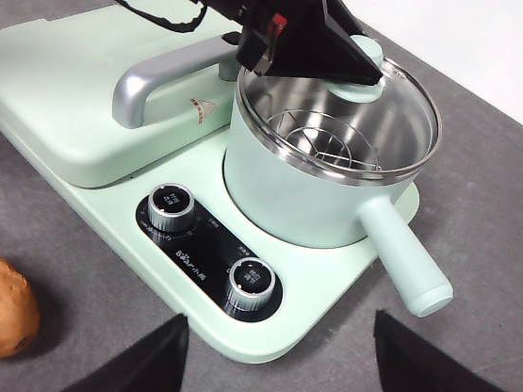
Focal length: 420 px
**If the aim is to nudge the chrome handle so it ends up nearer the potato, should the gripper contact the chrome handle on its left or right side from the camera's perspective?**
Right

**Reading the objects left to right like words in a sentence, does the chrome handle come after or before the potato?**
After

